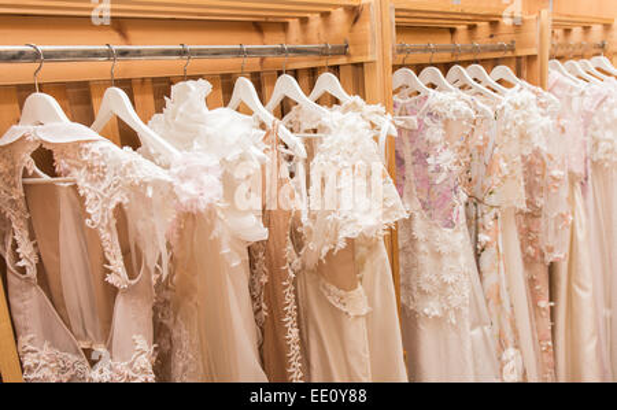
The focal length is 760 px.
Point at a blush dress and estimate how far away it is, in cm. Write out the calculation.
Position in the image: (439, 244)
Endpoints: (428, 96), (450, 379)
Size in the image = √((450 - 428)² + (379 - 96)²) = 284 px
Physical size ≈ 78.4 cm
Depth = focal length × physical size / size in the image = 760 × 78.4 / 284 = 209.8 cm
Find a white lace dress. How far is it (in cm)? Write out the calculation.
Position in the image: (213, 239)
Endpoints: (207, 82), (215, 379)
Size in the image = √((215 - 207)² + (379 - 82)²) = 297 px
Physical size ≈ 63.7 cm
Depth = focal length × physical size / size in the image = 760 × 63.7 / 297 = 163.0 cm
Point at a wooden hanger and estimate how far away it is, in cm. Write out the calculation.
Position in the image: (41, 102)
Endpoints: (34, 44), (43, 122)
Size in the image = √((43 - 34)² + (122 - 44)²) = 79 px
Physical size ≈ 16.4 cm
Depth = focal length × physical size / size in the image = 760 × 16.4 / 79 = 157.8 cm
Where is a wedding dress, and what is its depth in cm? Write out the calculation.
Position in the image: (579, 255)
Endpoints: (571, 82), (579, 379)
Size in the image = √((579 - 571)² + (379 - 82)²) = 297 px
Physical size ≈ 95.2 cm
Depth = focal length × physical size / size in the image = 760 × 95.2 / 297 = 243.6 cm
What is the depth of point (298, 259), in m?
1.825
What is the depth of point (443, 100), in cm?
205.9
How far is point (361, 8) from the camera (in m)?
2.043
